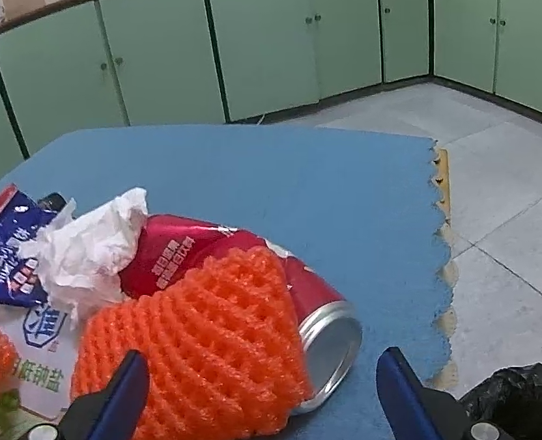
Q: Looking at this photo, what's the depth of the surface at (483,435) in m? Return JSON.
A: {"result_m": 0.07}
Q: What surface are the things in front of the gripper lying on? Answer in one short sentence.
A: They are lying on a blue surface with a jagged edge.
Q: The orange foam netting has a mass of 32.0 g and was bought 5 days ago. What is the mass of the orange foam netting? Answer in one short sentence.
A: The orange foam netting has a mass of 32.0 g.
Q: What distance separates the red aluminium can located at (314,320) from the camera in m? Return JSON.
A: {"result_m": 0.16}
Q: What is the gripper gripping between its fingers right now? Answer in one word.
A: Nothing
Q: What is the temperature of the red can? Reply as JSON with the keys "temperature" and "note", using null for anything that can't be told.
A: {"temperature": null, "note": "The can's temperature can't be told from the photo."}
